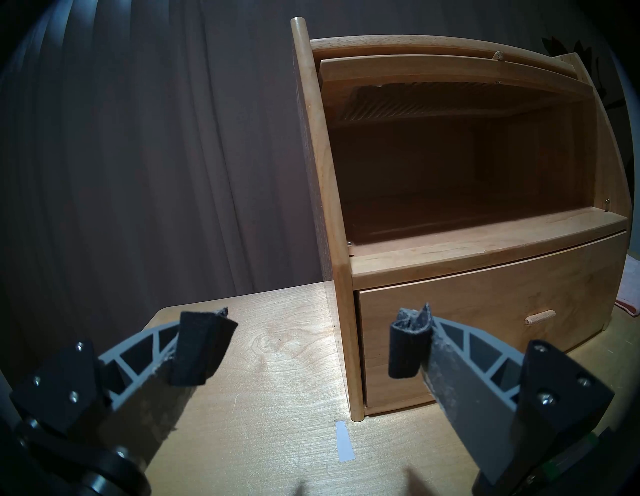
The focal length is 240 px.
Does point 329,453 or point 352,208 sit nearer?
point 329,453

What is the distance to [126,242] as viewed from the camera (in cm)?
103.4

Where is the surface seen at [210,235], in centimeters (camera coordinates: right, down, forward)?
(-47.1, -5.1, 105.6)

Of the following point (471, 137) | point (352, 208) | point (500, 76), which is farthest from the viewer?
point (471, 137)

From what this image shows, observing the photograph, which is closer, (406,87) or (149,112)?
(406,87)

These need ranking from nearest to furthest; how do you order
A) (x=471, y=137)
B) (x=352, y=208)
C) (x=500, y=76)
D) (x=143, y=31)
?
(x=500, y=76), (x=352, y=208), (x=471, y=137), (x=143, y=31)

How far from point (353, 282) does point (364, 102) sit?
8.36 inches

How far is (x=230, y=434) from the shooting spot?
9.42 inches

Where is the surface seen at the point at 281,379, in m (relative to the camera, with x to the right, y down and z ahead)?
(-0.046, 0.175, 0.310)

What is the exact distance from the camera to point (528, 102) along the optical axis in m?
0.282

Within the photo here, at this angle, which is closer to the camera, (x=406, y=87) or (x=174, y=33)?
(x=406, y=87)

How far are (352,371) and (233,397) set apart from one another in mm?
177

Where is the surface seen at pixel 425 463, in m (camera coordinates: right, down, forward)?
(0.098, 0.195, 0.181)

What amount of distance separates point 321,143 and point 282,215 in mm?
899

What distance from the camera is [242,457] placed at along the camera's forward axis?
21.3cm

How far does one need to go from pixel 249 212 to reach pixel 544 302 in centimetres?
101.7

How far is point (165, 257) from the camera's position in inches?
41.92

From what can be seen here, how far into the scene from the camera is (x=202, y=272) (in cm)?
109.8

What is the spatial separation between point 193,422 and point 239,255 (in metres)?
0.879

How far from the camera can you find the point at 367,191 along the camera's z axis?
53.3 centimetres

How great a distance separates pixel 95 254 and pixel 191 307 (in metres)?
0.950

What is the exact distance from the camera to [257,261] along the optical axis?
3.677 feet

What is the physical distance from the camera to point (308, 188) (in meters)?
1.048
